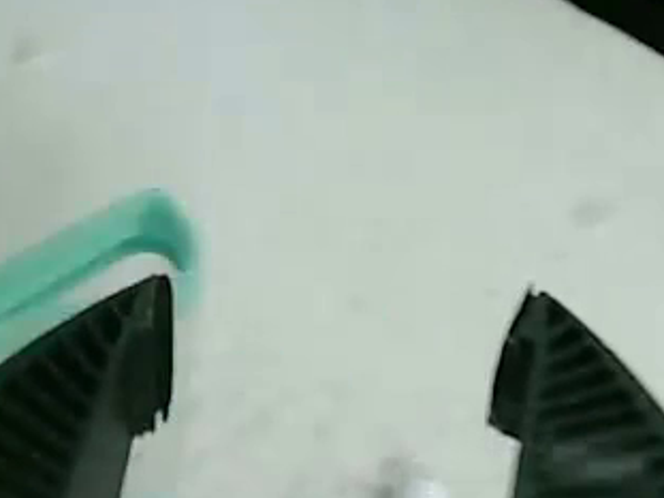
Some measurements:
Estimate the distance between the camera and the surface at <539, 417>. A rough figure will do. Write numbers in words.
Eleven centimetres.

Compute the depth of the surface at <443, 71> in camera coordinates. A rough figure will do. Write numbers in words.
Forty-seven centimetres.

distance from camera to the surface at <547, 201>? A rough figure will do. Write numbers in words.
Forty-five centimetres.

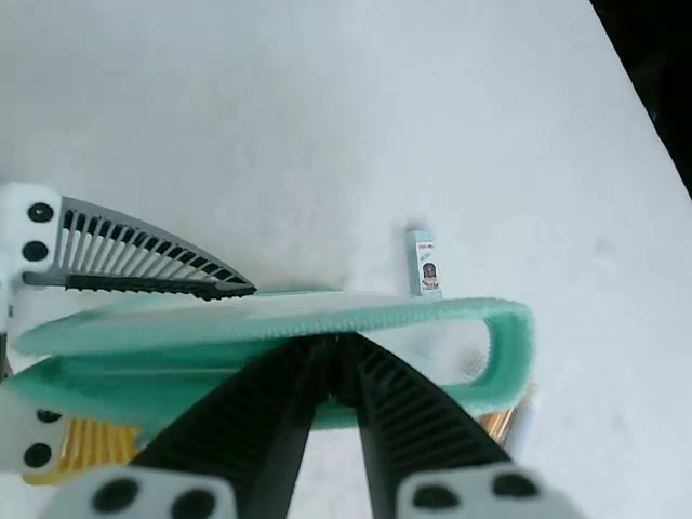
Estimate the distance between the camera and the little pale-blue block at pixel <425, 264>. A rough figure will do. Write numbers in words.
Thirty-two centimetres.

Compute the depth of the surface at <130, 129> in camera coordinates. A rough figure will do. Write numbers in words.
Twenty-eight centimetres.

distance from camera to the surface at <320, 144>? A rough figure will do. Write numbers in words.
Thirty-one centimetres.

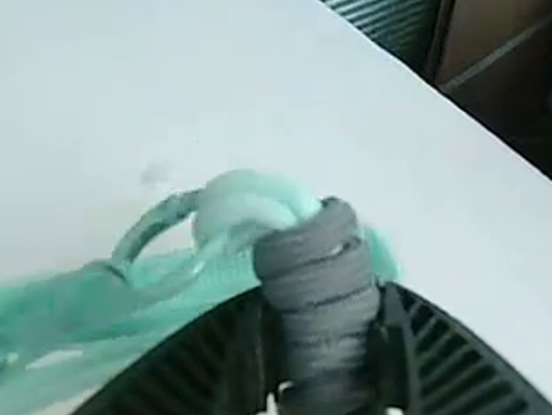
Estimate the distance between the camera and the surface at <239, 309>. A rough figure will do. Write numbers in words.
Thirteen centimetres.

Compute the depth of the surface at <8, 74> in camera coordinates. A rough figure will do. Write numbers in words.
Fifty centimetres.

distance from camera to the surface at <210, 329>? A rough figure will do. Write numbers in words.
Twelve centimetres.

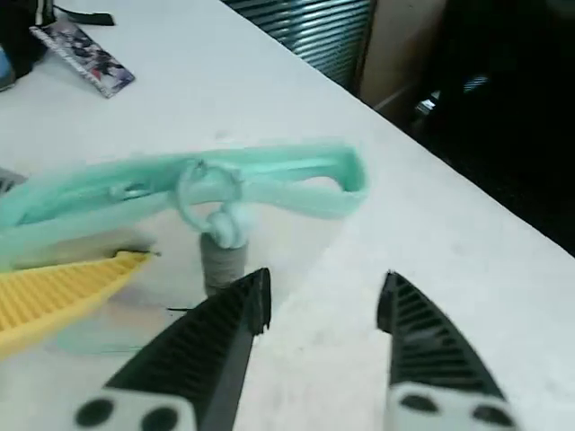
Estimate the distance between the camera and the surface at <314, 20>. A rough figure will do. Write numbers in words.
Ninety-seven centimetres.

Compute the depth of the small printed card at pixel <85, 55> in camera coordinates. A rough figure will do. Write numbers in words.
Forty-four centimetres.

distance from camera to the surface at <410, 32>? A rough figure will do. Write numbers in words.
One hundred sixteen centimetres.

